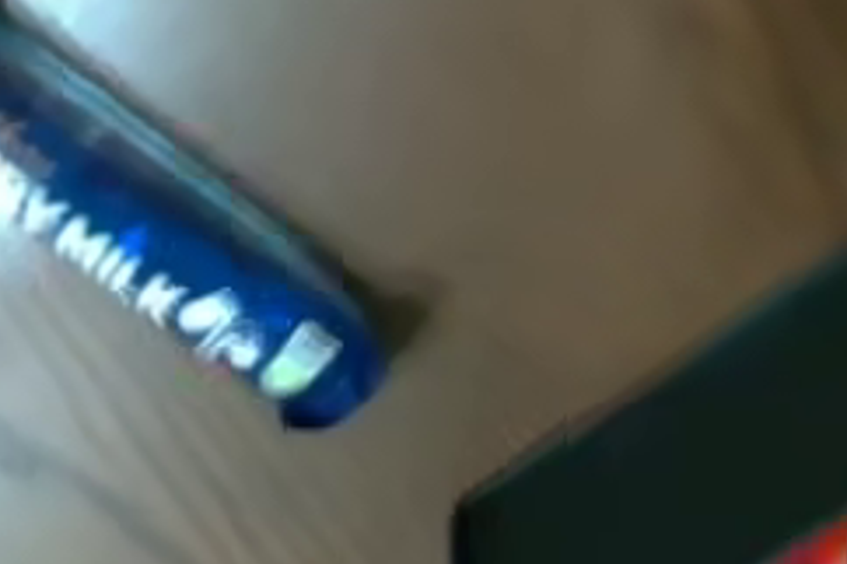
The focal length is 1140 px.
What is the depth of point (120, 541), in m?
0.31
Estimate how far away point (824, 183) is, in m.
0.27
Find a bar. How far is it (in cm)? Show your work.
Position in the image: (103, 211)
Edge pixels: (73, 261), (165, 133)
Size in the image = √((165 − 73)² + (261 − 133)²) = 158 px
True size ≈ 3.8 cm
Depth = focal length × true size ÷ size in the image = 1140 × 3.8 ÷ 158 = 27.4 cm
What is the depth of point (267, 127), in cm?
27.6
